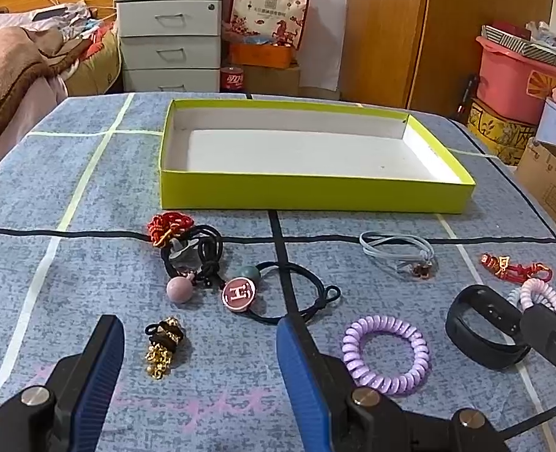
Question: How far into the scene is the small gold-and-black charm, counting from the camera? I need it in cm.
Answer: It's 17.5 cm away.

Question: Which has the larger depth value, pixel (360,380) or pixel (327,68)?
Answer: Pixel (327,68) lies farther out.

